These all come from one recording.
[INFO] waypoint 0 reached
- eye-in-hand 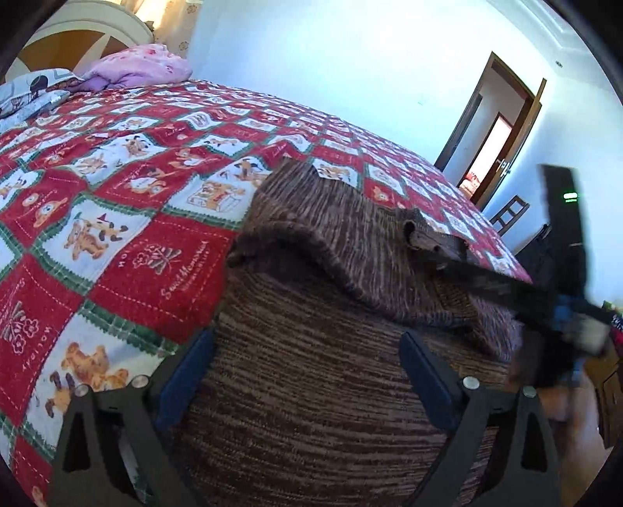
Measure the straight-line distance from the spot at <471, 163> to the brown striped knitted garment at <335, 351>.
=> Roughly 4711 mm
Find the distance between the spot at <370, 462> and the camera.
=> Roughly 84 mm
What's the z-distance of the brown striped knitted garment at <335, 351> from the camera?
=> Roughly 125 mm
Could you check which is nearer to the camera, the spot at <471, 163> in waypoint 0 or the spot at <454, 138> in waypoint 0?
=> The spot at <454, 138> in waypoint 0
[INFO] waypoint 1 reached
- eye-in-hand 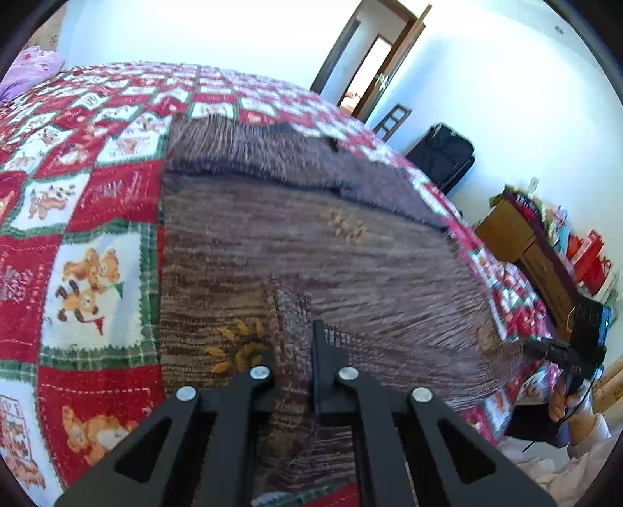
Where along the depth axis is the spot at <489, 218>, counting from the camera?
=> Roughly 1117 mm
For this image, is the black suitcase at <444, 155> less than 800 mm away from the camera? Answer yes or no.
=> No
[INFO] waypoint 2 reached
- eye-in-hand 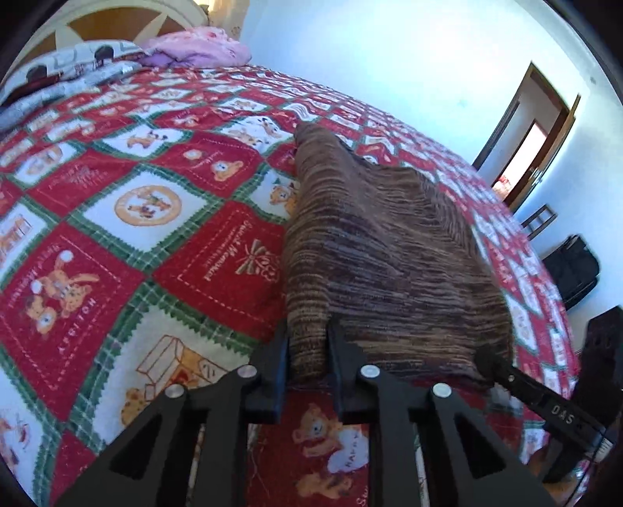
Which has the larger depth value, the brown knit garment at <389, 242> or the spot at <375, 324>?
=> The brown knit garment at <389, 242>
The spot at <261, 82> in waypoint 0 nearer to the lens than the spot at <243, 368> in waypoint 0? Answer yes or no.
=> No
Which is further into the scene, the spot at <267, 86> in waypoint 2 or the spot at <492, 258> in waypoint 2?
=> The spot at <267, 86> in waypoint 2
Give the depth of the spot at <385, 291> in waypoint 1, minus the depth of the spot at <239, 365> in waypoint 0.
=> 99 mm
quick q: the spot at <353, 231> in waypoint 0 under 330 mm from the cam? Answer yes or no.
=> Yes
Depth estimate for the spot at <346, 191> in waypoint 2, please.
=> Roughly 154 mm
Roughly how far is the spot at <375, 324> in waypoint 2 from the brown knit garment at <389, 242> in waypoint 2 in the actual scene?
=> Roughly 64 mm
